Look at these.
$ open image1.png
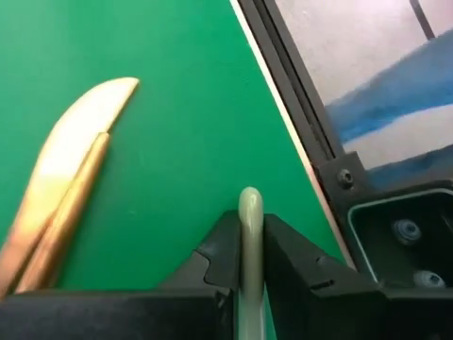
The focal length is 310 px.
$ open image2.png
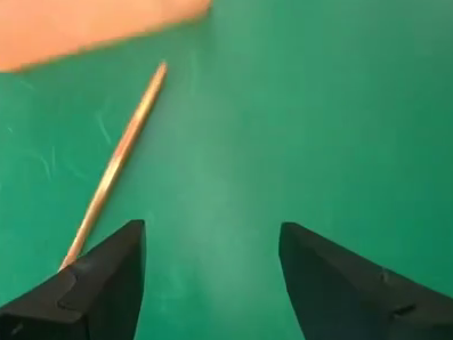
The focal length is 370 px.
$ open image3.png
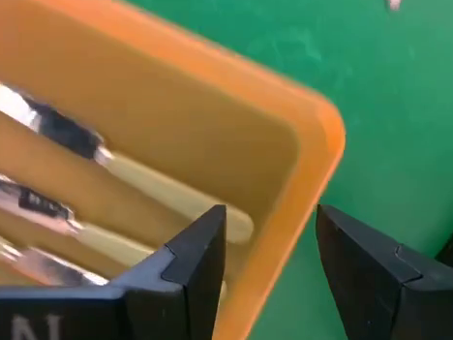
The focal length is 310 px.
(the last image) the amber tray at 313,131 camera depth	189 millimetres
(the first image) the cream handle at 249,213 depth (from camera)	93 millimetres
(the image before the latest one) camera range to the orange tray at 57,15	201 millimetres
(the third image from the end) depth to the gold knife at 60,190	84 millimetres
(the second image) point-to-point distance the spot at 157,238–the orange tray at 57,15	143 millimetres
